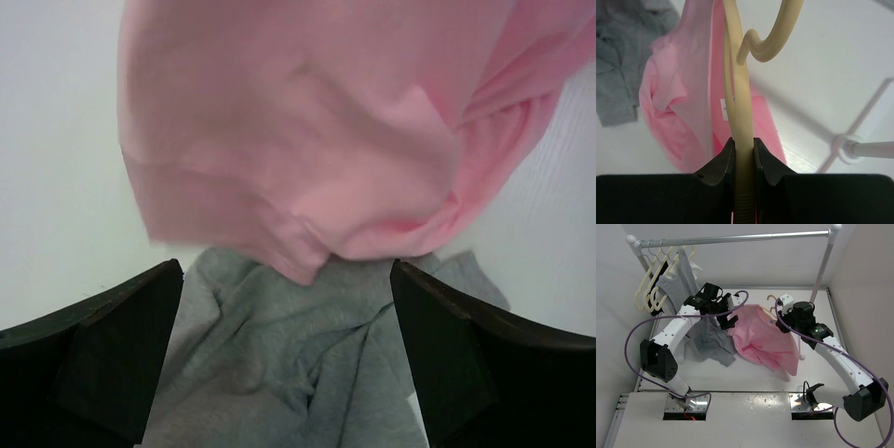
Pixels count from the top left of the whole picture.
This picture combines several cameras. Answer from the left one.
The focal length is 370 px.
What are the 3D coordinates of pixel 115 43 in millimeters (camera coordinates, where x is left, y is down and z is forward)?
(183, -177, 354)

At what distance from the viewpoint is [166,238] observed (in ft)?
1.136

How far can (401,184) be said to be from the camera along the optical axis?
0.268 metres

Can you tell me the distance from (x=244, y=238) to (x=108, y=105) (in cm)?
19.5

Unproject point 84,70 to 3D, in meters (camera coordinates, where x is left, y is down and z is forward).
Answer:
(0.216, -0.153, 0.361)

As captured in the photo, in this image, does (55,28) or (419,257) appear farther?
(55,28)

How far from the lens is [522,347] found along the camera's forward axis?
62 millimetres

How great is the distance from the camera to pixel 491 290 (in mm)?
311

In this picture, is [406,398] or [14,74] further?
[14,74]

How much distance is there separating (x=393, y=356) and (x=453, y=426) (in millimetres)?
252

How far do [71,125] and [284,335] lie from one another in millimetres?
301

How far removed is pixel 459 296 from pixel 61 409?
3.93 inches

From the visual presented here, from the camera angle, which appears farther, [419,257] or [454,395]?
[419,257]

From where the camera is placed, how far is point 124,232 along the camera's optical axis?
1.208ft

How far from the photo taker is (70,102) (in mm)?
365

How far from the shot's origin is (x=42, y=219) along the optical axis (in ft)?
1.245

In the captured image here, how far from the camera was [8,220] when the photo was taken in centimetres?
38.4

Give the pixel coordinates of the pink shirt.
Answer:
(317,132)
